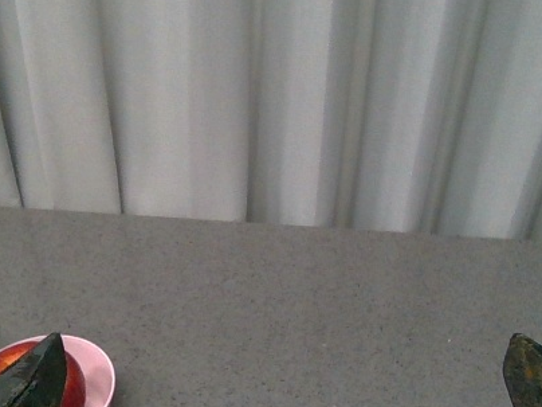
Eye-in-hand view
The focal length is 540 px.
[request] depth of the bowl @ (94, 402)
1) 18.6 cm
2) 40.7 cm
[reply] 2
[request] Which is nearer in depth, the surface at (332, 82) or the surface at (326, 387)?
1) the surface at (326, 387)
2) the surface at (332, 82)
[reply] 1
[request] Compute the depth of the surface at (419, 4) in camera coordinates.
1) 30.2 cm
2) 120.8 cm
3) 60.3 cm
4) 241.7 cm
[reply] 3
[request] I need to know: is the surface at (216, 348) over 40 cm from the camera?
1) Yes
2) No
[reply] 1
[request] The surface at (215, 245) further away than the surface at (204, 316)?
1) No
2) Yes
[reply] 2
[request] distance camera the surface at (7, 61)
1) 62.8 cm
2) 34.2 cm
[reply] 1
